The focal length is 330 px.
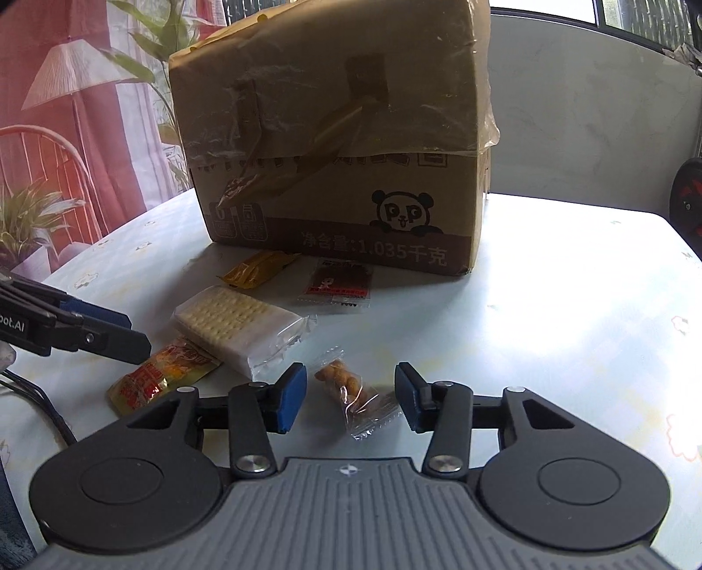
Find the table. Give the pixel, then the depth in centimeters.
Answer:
(571, 307), 20.2 centimeters

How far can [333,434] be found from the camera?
15.3 cm

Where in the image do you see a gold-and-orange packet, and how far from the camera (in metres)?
(162, 373), 0.187 metres

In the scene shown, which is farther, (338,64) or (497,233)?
(497,233)

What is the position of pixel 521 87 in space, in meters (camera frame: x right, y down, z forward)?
(0.728, -0.872, 1.056)

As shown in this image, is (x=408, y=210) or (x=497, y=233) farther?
(x=497, y=233)

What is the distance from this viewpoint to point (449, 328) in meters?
0.206

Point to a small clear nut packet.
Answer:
(356, 397)

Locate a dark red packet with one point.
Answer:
(338, 283)

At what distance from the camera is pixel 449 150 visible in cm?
19.2

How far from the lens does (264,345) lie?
0.185 metres

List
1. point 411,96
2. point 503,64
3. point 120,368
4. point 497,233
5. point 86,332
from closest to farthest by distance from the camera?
point 86,332, point 411,96, point 120,368, point 497,233, point 503,64

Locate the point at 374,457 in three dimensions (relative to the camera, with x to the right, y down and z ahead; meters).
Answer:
(0.012, 0.077, 0.142)

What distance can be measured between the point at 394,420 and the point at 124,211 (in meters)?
0.694

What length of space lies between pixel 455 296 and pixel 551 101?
55.34 inches

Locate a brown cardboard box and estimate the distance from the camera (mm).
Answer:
(338, 145), 215 mm

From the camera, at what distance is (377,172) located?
8.91 inches

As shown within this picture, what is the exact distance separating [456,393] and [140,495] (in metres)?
0.085

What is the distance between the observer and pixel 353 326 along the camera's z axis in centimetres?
21.9

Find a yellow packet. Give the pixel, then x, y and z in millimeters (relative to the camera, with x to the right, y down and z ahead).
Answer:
[259, 268], at (-78, -21, 276)

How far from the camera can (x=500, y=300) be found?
22.1cm

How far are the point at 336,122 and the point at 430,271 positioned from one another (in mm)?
134

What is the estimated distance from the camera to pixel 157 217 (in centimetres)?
51.5
